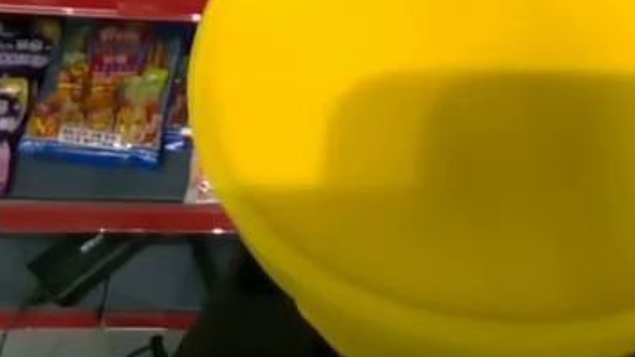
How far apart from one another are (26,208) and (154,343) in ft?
1.52

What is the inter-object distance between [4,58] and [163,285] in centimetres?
47.2

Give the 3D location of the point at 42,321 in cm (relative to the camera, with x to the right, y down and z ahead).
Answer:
(-46.1, 24.4, 112.8)

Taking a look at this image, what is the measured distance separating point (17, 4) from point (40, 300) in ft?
2.72

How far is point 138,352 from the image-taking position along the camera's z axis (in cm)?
115.0

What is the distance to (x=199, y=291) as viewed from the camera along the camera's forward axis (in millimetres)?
1119

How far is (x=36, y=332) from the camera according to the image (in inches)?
46.55

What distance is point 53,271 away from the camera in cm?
109.9

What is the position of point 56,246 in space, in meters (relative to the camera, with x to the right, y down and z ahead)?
(-0.438, 0.115, 1.118)

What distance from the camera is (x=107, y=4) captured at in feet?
1.30

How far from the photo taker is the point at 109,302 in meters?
1.12

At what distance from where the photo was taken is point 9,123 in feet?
2.61

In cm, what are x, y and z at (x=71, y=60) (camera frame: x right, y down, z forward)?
(-30.5, -15.0, 80.3)

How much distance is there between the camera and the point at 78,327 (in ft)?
3.70

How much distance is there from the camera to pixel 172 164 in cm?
76.8

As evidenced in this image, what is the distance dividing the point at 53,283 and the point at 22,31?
44.6 centimetres
